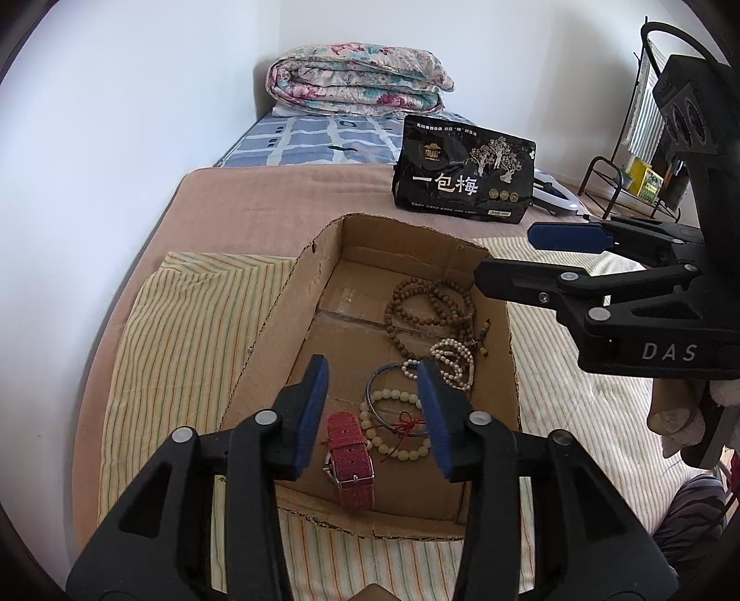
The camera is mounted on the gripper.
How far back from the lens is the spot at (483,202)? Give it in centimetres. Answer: Approximately 42.2 centimetres.
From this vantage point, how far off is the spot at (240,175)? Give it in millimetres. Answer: Approximately 464 millimetres.
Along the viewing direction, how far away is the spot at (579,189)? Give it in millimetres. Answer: Approximately 1744 millimetres.
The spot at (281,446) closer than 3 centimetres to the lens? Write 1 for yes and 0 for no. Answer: 0
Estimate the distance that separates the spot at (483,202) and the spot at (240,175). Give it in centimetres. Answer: Approximately 43.3 centimetres.
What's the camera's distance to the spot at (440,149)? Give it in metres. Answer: Approximately 0.384 metres.
